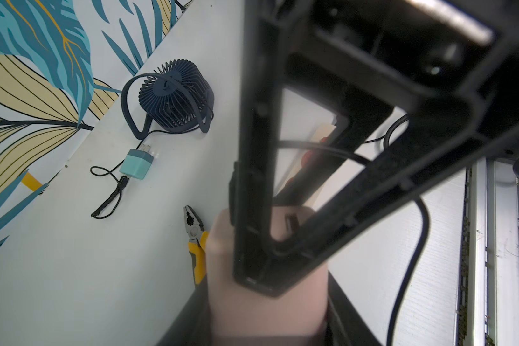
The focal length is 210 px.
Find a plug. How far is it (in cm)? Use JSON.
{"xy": [139, 159], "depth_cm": 39.1}
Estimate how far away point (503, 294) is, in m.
0.229
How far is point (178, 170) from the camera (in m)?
0.394
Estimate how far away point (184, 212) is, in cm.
33.8
